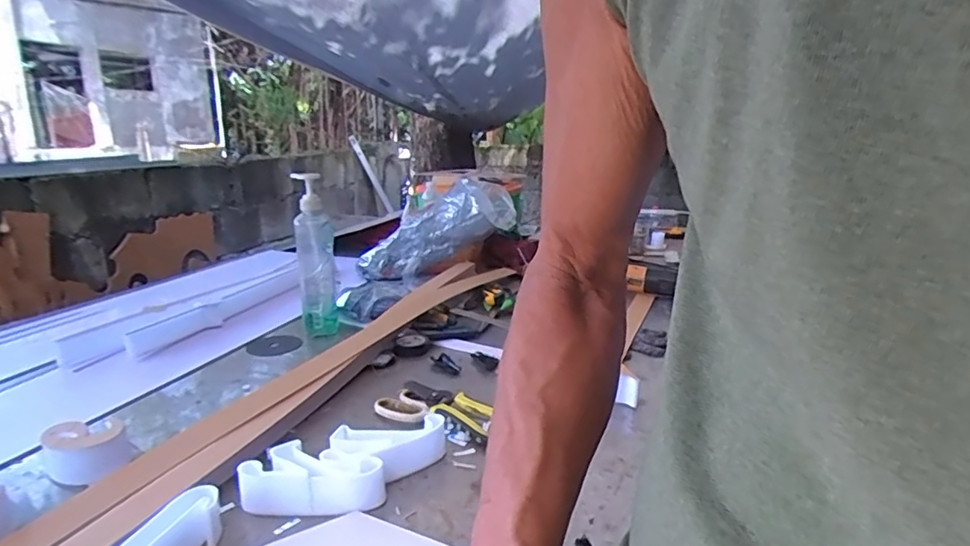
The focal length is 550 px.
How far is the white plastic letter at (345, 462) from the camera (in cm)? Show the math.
Opposite edges: (237, 482), (445, 453)
Physical size ~ 21.6 cm
Apparent size = sqrt((445 - 237)**2 + (482 - 453)**2) = 210 px
Depth = focal length * physical size / apparent size = 550 * 21.6 / 210 = 56.6 cm
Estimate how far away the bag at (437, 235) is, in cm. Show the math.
Opposite edges: (357, 270), (506, 190)
Physical size ~ 40.1 cm
Apparent size = sqrt((506 - 357)**2 + (270 - 190)**2) = 169 px
Depth = focal length * physical size / apparent size = 550 * 40.1 / 169 = 130.5 cm
